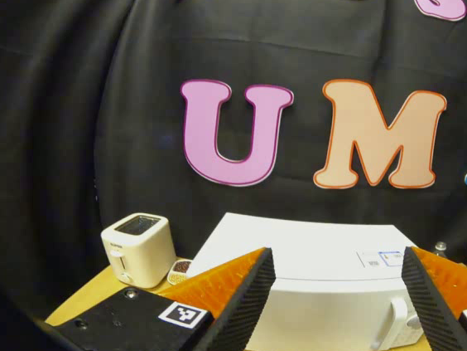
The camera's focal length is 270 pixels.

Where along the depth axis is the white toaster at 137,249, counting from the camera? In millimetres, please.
574 mm

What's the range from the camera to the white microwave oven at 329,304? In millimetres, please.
316 mm

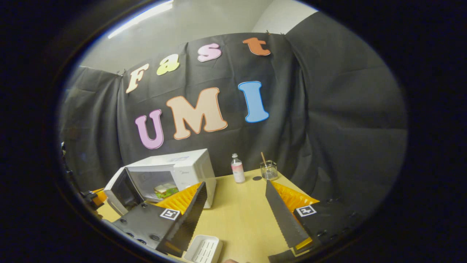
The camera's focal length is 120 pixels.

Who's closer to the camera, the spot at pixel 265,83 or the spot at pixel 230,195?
the spot at pixel 230,195

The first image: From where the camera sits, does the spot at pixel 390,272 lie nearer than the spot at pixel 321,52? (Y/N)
Y

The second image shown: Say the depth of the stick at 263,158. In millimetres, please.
685 mm

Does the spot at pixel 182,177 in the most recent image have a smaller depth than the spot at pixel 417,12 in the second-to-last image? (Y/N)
Y

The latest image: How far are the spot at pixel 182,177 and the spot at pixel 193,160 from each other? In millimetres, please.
85 mm

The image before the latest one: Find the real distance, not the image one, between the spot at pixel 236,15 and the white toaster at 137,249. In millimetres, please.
705 mm

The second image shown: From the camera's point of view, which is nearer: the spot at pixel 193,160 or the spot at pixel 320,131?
the spot at pixel 193,160

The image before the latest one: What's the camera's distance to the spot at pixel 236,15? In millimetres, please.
606 mm

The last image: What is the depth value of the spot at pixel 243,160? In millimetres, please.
780 mm

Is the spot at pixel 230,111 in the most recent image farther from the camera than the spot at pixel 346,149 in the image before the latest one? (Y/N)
Y

